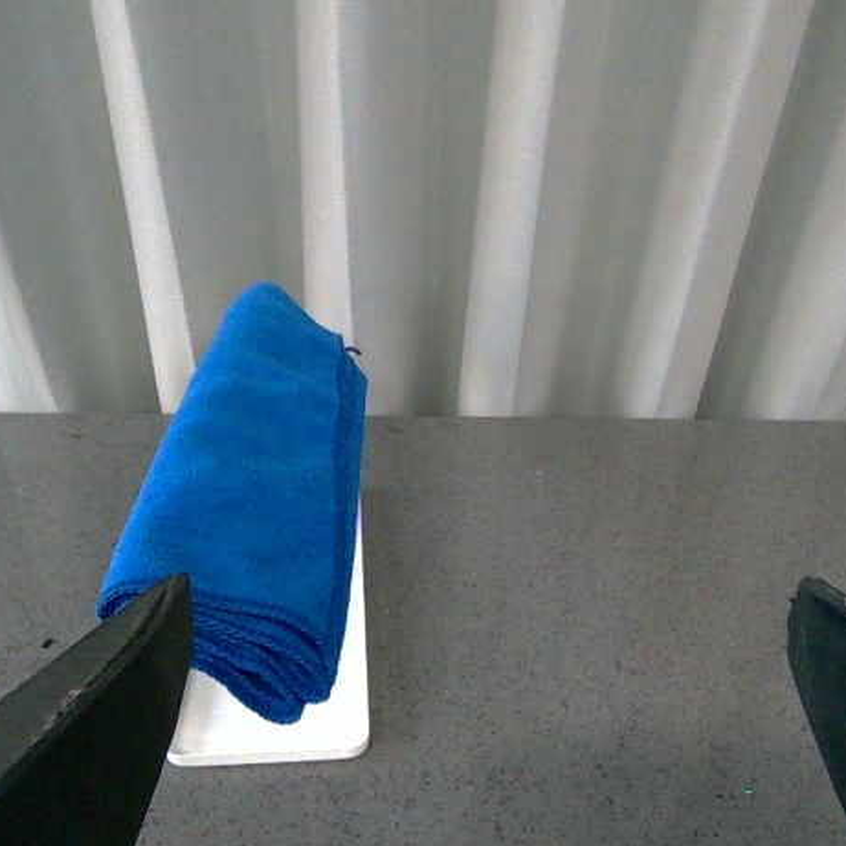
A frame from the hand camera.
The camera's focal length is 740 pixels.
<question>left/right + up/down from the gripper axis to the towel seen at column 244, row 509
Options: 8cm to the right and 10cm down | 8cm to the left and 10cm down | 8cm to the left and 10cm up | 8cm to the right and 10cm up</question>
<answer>8cm to the left and 10cm down</answer>
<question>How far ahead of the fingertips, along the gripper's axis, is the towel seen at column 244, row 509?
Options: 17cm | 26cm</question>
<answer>17cm</answer>
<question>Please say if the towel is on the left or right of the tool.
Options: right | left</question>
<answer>left</answer>
